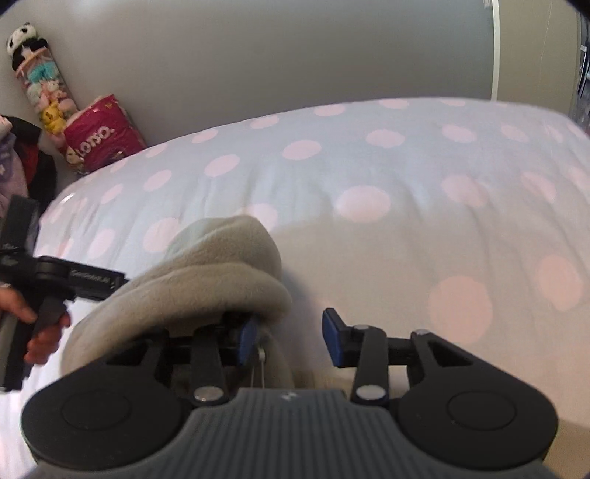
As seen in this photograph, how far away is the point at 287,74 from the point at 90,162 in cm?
115.7

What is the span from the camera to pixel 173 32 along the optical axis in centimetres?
92.4

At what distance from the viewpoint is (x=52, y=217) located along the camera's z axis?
24.42 inches

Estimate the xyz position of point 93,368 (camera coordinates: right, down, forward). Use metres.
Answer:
(-0.055, 0.033, 0.057)

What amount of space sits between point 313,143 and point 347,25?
0.925m

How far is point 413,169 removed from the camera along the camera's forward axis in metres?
0.377

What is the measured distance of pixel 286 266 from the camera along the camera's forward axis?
1.046ft

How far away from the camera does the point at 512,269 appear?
0.240 metres

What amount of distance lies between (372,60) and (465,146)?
3.043 ft

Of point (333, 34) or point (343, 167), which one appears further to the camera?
point (333, 34)

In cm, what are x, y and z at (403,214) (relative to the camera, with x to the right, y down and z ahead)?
(14.4, -4.5, 32.8)

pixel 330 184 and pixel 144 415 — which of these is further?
pixel 330 184

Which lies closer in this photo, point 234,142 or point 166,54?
point 234,142

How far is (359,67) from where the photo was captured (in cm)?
104.5

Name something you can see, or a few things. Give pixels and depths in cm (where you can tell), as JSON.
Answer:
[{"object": "pink package", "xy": [103, 136], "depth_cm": 113.0}, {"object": "hood", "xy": [207, 273]}]

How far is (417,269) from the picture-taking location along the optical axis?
0.905 ft

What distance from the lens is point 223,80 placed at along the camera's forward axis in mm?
1132

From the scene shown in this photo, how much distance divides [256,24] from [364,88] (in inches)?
23.47
